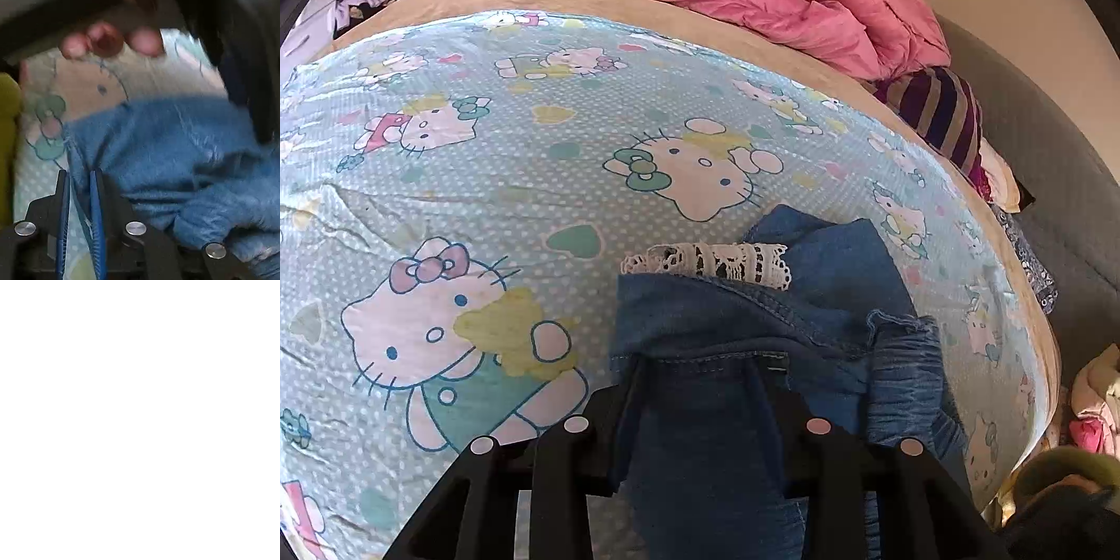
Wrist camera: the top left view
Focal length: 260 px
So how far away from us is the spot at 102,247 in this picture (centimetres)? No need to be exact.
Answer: 8 centimetres
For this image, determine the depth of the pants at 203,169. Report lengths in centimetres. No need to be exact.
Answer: 13 centimetres
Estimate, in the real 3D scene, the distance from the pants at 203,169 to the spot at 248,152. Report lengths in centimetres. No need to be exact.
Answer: 4 centimetres
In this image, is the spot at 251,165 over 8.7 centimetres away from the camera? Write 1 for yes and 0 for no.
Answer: 1
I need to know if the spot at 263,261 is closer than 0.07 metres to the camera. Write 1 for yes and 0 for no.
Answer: 0
